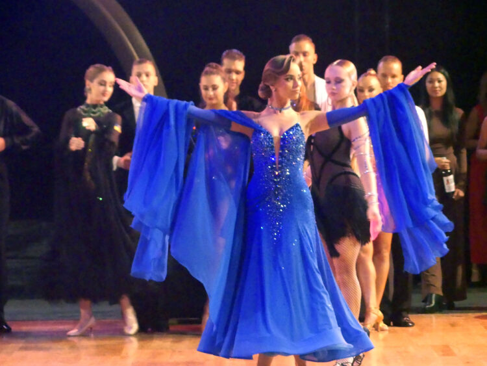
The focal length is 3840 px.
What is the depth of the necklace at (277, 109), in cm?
2000.0
